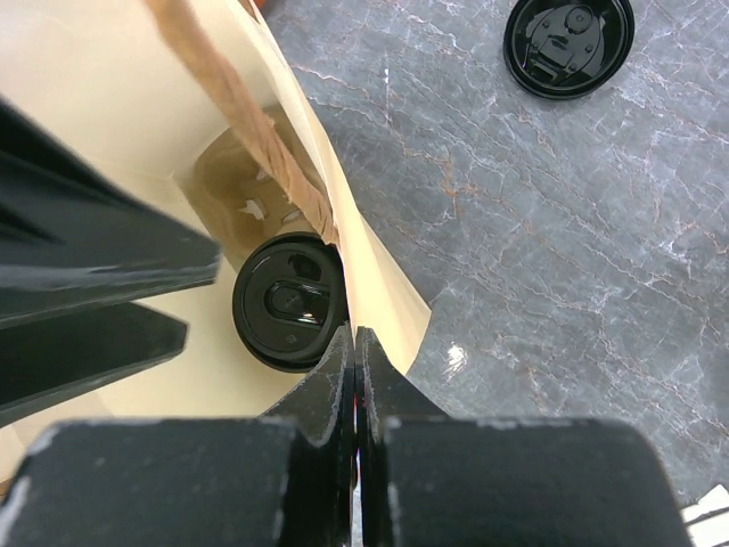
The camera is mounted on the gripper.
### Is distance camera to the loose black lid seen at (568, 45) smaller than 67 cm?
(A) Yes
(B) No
A

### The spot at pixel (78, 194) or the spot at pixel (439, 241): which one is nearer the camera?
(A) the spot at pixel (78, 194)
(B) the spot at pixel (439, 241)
A

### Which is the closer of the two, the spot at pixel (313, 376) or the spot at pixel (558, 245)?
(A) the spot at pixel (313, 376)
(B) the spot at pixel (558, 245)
A

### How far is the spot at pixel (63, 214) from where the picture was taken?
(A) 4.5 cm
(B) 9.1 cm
B

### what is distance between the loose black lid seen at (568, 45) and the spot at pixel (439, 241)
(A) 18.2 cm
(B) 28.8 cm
A

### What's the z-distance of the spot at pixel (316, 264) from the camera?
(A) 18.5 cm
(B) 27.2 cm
B

